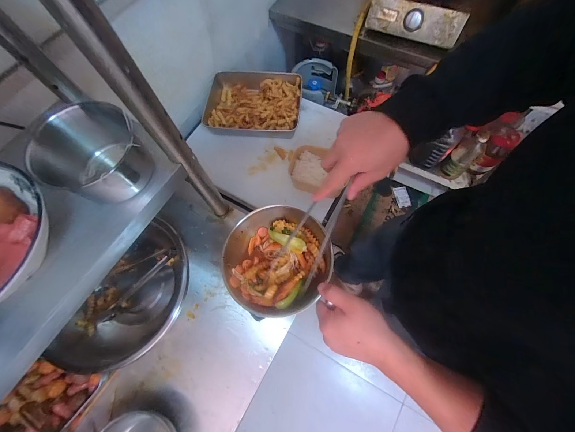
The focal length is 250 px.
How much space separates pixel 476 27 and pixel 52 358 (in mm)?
1394

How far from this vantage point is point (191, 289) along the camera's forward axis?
0.56m

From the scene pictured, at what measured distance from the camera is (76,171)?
33.5 cm

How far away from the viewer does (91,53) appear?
228 millimetres

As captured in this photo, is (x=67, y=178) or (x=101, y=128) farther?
(x=101, y=128)

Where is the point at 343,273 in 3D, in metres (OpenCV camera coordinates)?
(0.277, 0.286, 1.218)

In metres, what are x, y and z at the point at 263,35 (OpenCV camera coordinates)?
(-0.093, -0.693, 0.941)

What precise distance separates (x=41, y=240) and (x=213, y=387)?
0.40 metres

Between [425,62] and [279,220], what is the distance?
0.77 meters

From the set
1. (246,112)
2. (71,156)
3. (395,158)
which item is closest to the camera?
(395,158)

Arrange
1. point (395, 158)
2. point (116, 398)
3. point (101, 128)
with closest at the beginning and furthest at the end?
point (395, 158)
point (101, 128)
point (116, 398)

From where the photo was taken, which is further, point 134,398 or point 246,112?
point 246,112

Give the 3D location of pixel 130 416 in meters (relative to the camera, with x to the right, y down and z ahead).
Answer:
(-0.278, 0.356, 0.435)

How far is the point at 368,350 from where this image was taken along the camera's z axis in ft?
1.00

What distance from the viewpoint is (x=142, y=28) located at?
57.6 centimetres

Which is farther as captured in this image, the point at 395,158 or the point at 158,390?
the point at 158,390

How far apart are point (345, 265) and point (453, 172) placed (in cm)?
71.0

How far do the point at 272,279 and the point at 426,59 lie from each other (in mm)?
850

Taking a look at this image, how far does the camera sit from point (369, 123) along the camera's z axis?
0.979 ft

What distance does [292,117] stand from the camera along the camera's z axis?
76.5cm

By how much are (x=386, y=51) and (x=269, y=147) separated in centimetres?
52.2

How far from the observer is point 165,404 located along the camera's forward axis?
0.49 metres

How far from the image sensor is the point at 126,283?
593mm
